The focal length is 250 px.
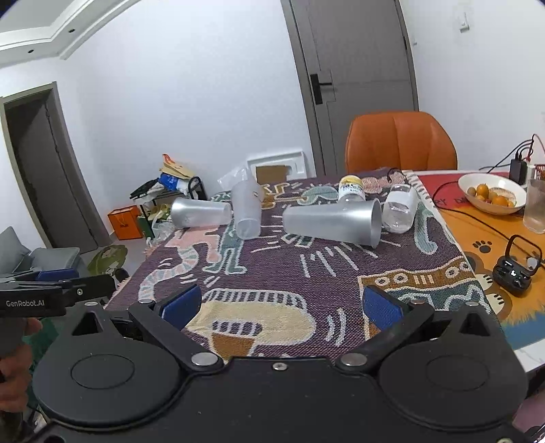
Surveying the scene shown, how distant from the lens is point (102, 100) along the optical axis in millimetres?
1823

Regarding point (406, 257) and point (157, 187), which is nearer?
point (406, 257)

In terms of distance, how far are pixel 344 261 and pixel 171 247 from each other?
16.15 inches

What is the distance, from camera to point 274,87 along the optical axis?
1702 mm

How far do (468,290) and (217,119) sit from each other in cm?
200.7

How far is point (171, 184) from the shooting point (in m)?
1.966

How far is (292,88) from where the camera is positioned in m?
1.684

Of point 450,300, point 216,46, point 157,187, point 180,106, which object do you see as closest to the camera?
point 450,300

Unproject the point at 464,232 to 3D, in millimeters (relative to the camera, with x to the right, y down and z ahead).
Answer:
(371, 14, 413)

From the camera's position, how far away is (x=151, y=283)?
18.63 inches

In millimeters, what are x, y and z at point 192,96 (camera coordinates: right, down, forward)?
(-703, -1043, 1794)

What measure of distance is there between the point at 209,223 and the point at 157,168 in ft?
6.175

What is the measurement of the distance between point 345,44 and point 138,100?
178.3 cm

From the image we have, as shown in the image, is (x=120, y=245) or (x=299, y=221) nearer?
(x=299, y=221)

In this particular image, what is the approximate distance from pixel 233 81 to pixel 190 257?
5.466 ft

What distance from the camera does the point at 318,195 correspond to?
2.186ft

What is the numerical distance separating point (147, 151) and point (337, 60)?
5.948 feet

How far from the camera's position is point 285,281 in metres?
0.410

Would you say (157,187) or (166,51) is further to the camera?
(157,187)

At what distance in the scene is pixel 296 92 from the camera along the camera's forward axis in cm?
169.7

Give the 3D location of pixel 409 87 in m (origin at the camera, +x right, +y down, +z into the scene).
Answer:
(0.967, -1.027, 1.517)

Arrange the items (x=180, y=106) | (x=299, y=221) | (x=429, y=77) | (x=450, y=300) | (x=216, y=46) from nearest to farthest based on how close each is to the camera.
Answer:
(x=450, y=300)
(x=299, y=221)
(x=429, y=77)
(x=216, y=46)
(x=180, y=106)

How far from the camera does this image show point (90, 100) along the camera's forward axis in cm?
181.6
